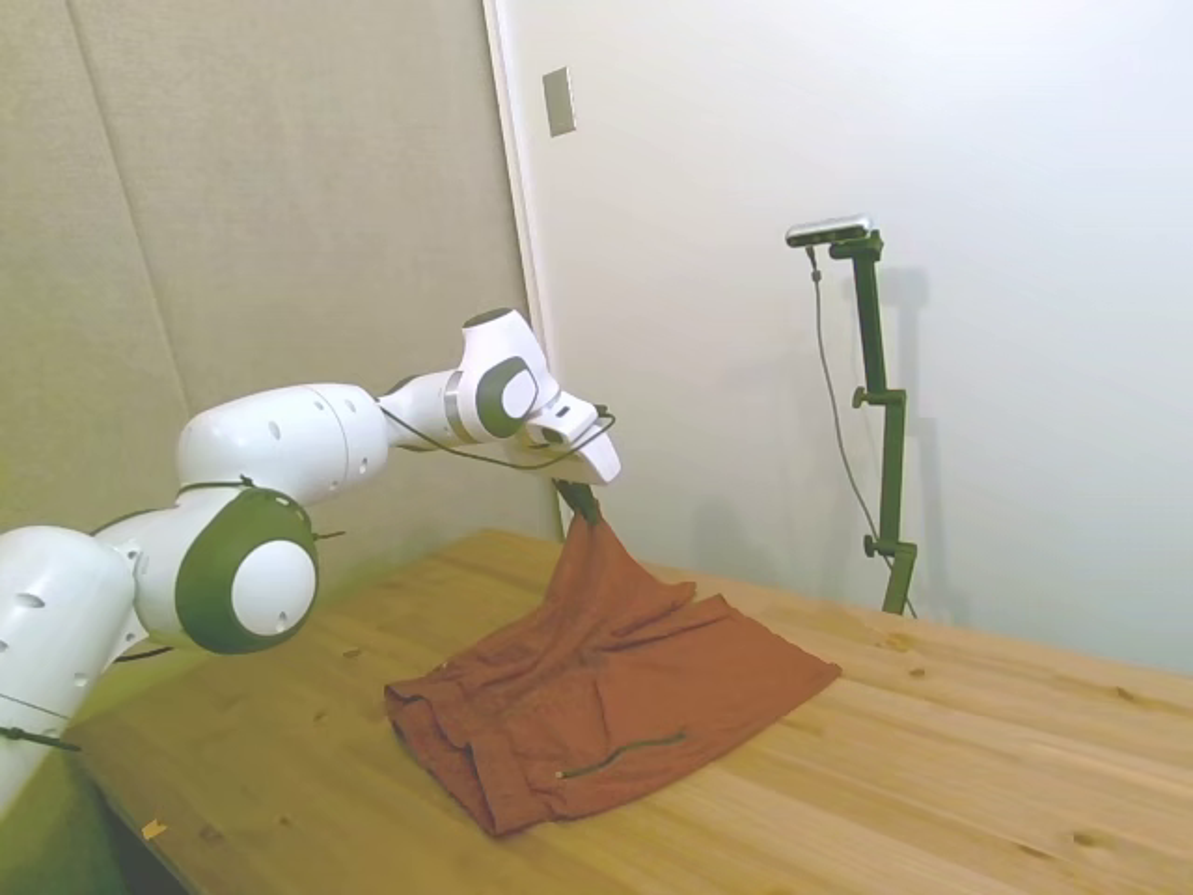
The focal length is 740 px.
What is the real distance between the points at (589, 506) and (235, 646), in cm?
59.7
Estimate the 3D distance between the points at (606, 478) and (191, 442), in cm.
50.4
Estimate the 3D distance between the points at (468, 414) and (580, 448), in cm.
15.8
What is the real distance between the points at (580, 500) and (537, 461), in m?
0.083
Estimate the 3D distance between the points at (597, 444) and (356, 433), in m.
0.358
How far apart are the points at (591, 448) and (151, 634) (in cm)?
52.8
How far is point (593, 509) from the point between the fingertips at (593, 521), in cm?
2.6
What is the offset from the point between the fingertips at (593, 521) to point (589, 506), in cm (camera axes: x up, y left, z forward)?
2.4, 0.5, -2.7
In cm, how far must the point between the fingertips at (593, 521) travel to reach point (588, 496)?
5.3
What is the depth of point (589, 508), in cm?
105.9
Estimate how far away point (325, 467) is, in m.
0.630
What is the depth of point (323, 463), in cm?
62.7
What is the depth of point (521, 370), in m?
0.875
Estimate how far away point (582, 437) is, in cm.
94.0
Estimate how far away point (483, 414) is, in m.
0.840
